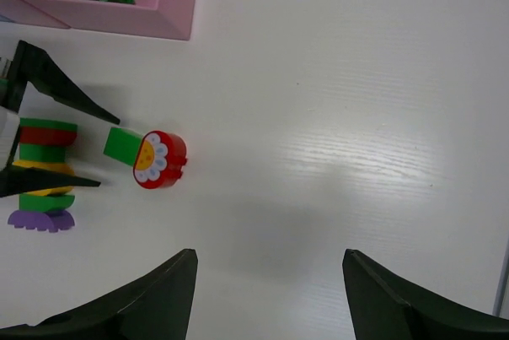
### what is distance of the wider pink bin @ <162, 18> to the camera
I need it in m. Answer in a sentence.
The distance from the camera to the wider pink bin @ <162, 18> is 0.310 m.

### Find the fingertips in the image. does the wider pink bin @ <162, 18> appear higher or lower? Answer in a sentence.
The wider pink bin @ <162, 18> is higher in the image.

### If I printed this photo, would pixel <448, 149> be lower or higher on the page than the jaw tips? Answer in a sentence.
Pixel <448, 149> is higher in the photo.

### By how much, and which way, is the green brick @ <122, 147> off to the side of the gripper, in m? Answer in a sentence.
The side-to-side move that centers the gripper on the green brick @ <122, 147> is 0.158 m to the left.

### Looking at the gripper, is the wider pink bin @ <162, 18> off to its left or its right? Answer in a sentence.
The wider pink bin @ <162, 18> lies to the gripper's left.

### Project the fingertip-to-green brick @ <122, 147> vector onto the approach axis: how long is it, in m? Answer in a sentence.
Counting only the direction the gripper points, the green brick @ <122, 147> is ahead of the jaw tips by 0.198 m.

